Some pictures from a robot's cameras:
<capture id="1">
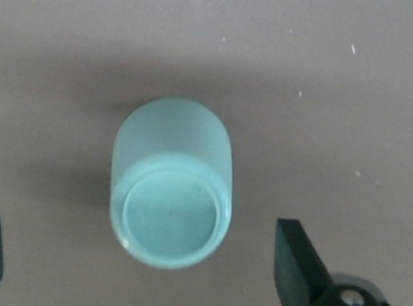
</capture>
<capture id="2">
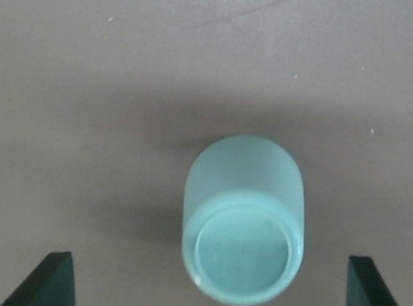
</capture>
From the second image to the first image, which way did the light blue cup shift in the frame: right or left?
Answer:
Left
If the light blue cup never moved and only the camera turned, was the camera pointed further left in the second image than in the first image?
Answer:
Yes
